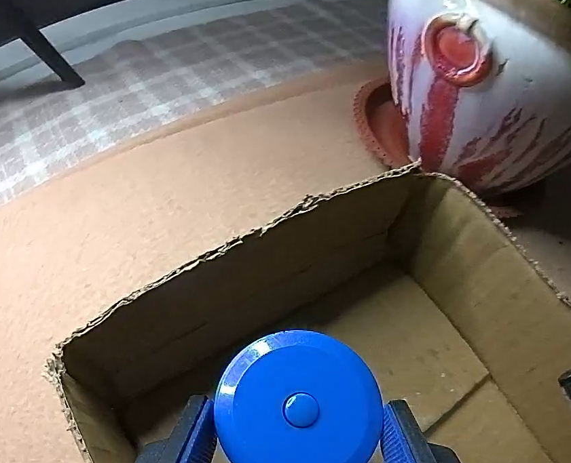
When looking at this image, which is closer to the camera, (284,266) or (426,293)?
(284,266)

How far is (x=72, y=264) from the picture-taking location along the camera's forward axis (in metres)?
0.197

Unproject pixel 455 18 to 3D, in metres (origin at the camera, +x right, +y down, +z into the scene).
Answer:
(0.075, -0.100, 0.162)

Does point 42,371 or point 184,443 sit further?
point 42,371

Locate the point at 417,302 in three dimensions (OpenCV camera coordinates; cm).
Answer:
(6.5, 3.4, 19.7)

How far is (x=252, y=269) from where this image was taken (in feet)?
0.485

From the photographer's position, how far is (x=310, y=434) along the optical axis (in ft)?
0.343

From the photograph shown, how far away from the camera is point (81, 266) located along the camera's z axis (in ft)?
0.645

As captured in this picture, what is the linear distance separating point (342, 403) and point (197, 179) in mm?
167

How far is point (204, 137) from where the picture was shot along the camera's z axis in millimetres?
264

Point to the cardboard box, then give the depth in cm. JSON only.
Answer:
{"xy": [521, 276], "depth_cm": 15.4}

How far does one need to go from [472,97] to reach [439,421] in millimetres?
154

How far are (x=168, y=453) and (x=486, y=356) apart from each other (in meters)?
0.157

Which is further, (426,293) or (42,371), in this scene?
(426,293)

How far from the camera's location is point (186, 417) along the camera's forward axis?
0.100 metres

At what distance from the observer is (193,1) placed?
0.392 meters

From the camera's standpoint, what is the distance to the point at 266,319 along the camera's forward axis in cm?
17.7
